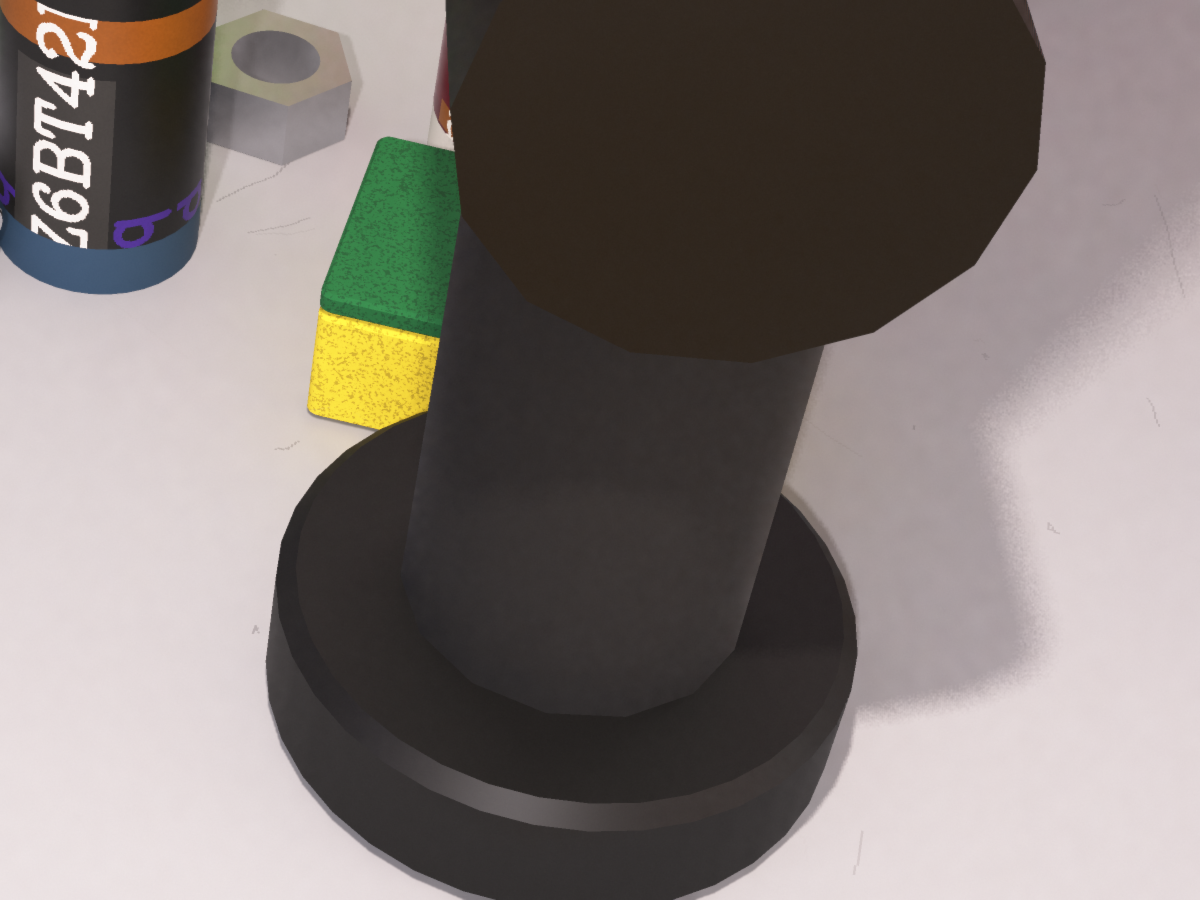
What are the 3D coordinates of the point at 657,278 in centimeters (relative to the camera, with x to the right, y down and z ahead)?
(1.0, -2.9, 46.5)

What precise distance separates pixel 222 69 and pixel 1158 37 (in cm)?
30.8

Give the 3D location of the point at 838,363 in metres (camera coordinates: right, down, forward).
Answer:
(0.063, -0.023, 0.719)

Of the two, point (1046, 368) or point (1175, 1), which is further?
point (1175, 1)

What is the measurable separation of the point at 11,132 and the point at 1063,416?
281 millimetres

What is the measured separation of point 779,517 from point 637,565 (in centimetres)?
9.0

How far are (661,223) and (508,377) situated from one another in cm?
7.0

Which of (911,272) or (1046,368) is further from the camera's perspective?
(1046,368)

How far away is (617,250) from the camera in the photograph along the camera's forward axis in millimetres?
460

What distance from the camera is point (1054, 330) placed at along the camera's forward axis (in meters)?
0.744

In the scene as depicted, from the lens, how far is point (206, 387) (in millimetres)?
672

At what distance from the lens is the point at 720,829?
0.565 m

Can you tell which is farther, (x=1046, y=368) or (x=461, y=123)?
(x=1046, y=368)

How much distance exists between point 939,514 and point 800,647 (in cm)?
10.3

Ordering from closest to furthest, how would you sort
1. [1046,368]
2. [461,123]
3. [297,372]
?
[461,123], [297,372], [1046,368]

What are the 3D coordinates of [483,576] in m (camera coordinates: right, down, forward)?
(-0.024, 0.026, 0.550)

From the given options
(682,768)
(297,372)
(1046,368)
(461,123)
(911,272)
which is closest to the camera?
(461,123)

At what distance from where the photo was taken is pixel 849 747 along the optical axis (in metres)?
0.621

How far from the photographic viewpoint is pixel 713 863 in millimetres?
574

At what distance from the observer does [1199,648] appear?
66.4 cm

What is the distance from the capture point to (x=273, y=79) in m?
0.762

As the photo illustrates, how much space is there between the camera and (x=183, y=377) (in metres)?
0.674

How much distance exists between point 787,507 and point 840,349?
0.357ft
